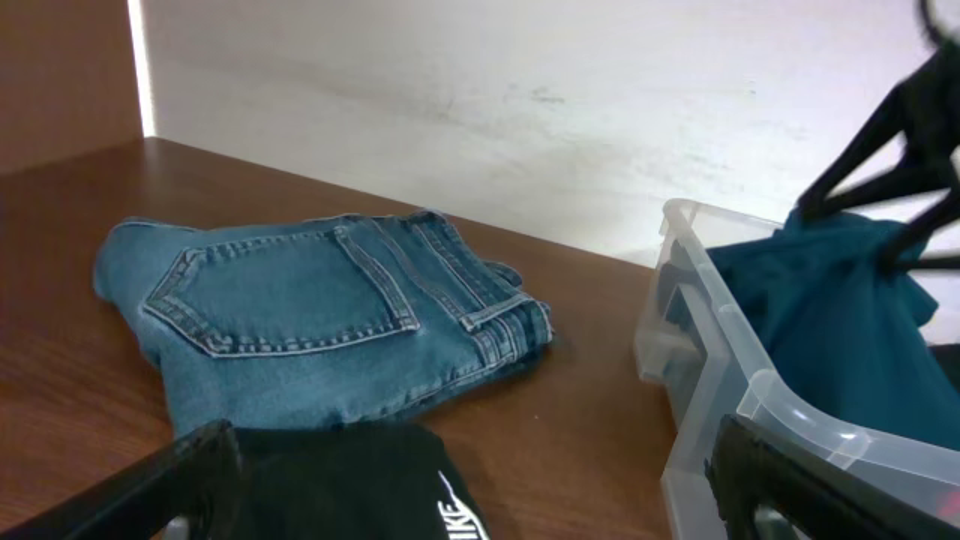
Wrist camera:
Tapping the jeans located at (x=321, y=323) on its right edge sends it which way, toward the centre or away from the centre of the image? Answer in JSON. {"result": "away from the centre"}
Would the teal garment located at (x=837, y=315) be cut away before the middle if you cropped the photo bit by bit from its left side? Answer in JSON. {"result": "no"}
